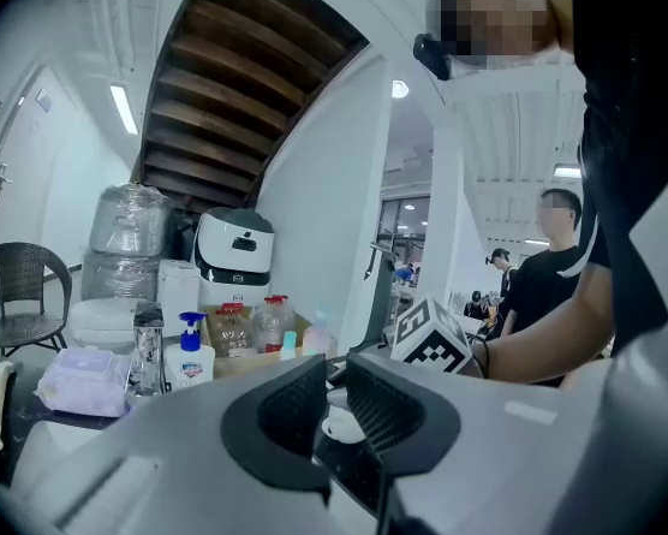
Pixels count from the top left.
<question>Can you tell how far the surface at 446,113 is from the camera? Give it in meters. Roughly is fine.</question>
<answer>about 1.2 m</answer>
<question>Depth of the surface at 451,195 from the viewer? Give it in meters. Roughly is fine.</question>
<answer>about 1.3 m</answer>
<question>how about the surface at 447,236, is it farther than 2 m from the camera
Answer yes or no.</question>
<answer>no</answer>
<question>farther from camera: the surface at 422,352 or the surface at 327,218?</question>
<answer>the surface at 327,218</answer>
